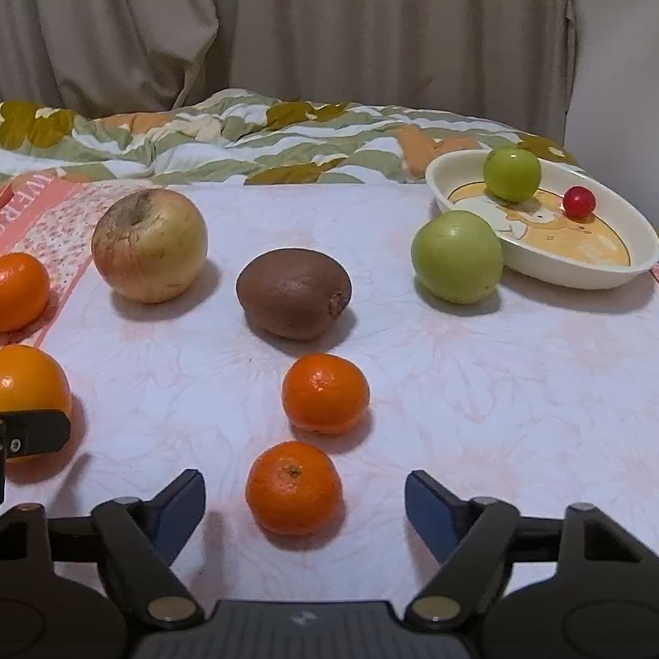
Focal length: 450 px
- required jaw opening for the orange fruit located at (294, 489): 34 mm
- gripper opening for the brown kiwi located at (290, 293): 61 mm
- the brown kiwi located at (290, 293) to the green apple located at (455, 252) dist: 96 mm
